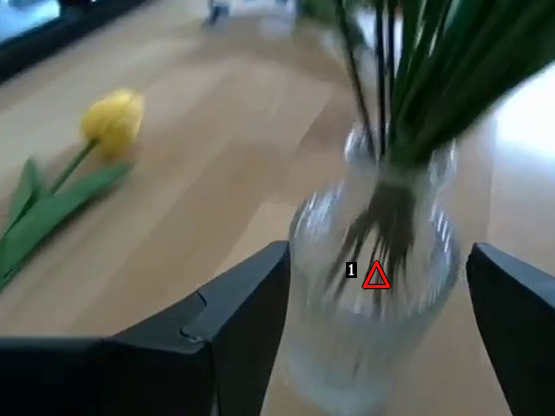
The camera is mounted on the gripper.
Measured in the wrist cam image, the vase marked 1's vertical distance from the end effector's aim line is one centimetre down.
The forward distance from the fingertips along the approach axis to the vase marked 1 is one centimetre.
